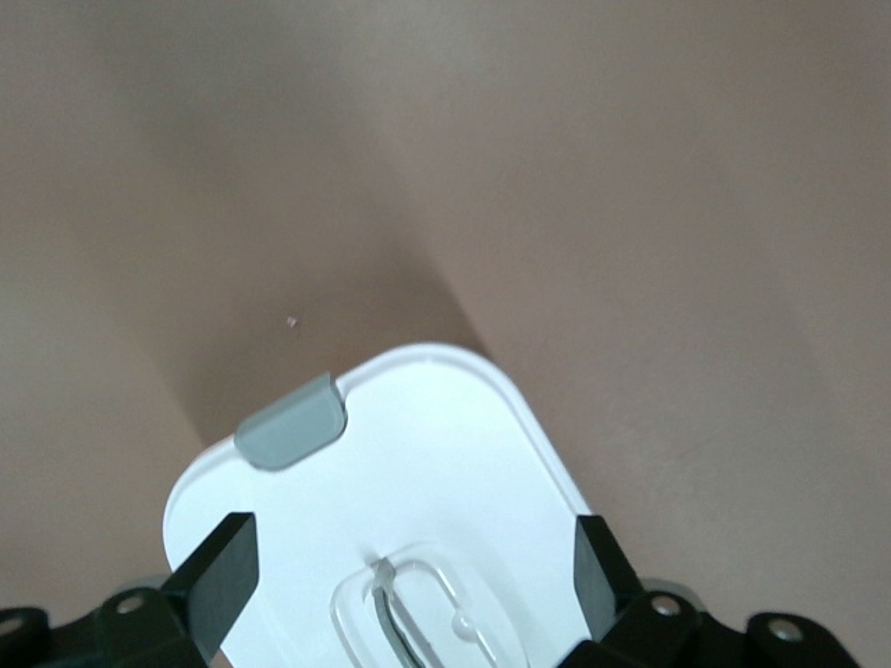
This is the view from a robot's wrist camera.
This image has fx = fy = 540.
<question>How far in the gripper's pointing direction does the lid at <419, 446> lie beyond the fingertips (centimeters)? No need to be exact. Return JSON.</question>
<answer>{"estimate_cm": 13}</answer>
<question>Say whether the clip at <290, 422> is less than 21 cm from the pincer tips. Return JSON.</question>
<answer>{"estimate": true}</answer>
